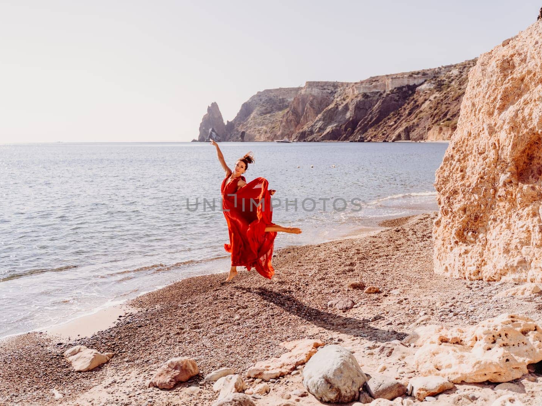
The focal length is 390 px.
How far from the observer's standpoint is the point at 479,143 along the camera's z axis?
5822mm

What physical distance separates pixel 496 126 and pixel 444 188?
1.25 meters

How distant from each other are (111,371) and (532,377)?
438 cm

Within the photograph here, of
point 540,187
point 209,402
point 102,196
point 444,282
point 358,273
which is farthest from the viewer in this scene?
point 102,196

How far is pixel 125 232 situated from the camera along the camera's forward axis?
14.1 m

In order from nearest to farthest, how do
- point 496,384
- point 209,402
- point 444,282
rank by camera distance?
1. point 496,384
2. point 209,402
3. point 444,282

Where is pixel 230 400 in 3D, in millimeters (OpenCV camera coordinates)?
(-330, 1601, 3128)

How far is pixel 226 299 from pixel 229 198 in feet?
6.02

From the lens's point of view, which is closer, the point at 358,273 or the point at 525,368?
the point at 525,368

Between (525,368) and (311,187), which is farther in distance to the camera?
(311,187)

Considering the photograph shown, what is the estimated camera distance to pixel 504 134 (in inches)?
209

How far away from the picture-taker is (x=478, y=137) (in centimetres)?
588

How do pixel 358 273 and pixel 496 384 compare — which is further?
pixel 358 273

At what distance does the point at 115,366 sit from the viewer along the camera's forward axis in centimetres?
485

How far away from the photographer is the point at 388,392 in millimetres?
3101

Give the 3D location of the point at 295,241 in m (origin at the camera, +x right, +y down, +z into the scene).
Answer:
(0.78, 1.23, 12.20)

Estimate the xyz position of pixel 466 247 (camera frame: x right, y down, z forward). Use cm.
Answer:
(295, 68, 583)

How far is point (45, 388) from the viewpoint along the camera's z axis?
4.53m

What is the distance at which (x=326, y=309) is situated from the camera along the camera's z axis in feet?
19.1

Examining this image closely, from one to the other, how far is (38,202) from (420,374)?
78.4 feet

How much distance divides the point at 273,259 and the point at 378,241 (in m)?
2.87

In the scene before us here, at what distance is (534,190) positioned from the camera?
4.97 m

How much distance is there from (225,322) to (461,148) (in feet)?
15.2
